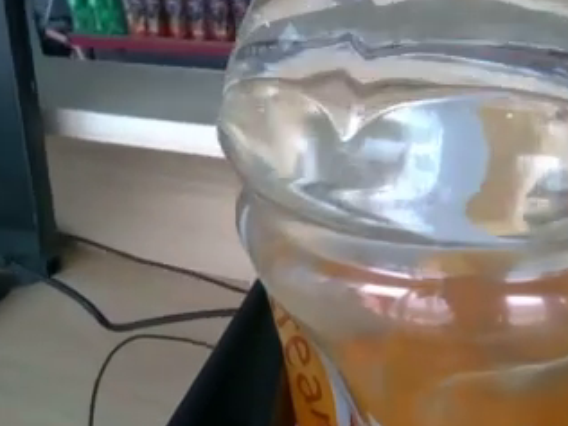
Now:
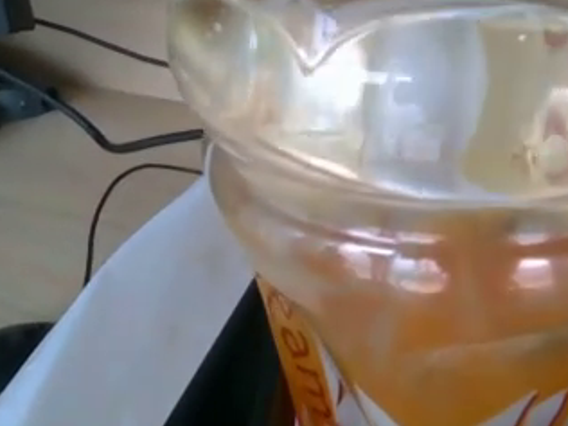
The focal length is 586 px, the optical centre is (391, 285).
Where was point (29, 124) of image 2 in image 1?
[35, 292]
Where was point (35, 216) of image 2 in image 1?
[43, 381]
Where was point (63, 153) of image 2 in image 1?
[66, 320]
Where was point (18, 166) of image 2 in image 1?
[28, 332]
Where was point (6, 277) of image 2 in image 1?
out of view
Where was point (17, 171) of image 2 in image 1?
[26, 337]
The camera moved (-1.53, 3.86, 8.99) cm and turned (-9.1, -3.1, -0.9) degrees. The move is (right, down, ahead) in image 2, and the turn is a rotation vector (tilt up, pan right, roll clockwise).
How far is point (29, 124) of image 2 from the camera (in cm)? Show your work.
Same point in image 1: (35, 292)
Lens distortion: small
With the camera's turn undone = (35, 292) rotated by (9.1, 3.1, 0.9) degrees = (74, 194)
Parallax in y = 194 - 124 = 70 px
Pixels from centre = 194 - 285 = -91 px
Depth = (focal length * move down - pixels from centre * move ahead) / parallax = (586 * 3.86 - (-91) * 8.99) / 70 = (2261.96 - (-818.09)) / 70 = 3080.05 / 70 = 44.0 cm
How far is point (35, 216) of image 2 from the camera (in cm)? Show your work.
Same point in image 1: (43, 381)
Lens distortion: small
With the camera's turn undone = (43, 381) rotated by (9.1, 3.1, 0.9) degrees = (88, 281)
Parallax in y = 281 - 216 = 65 px
Pixels from centre = 281 - 285 = -4 px
Depth = (focal length * move down - pixels from centre * move ahead) / parallax = (586 * 3.86 - (-4) * 8.99) / 65 = (2261.96 - (-35.96)) / 65 = 2297.92 / 65 = 35.4 cm
